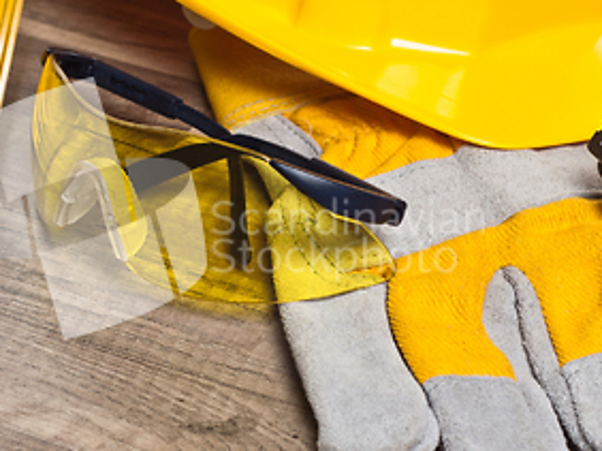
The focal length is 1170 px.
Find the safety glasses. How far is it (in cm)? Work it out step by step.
Location: (191, 191)
Edge pixels: (33, 131), (383, 263)
Apparent span = sqrt((383 - 33)^2 + (263 - 131)^2) = 374 px
Physical span: about 14.4 cm
Distance from the camera = focal length * physical span / apparent span = 1170 * 14.4 / 374 = 45.0 cm
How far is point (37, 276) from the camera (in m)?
0.45
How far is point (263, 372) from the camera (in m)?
0.42
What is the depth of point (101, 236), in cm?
45.4
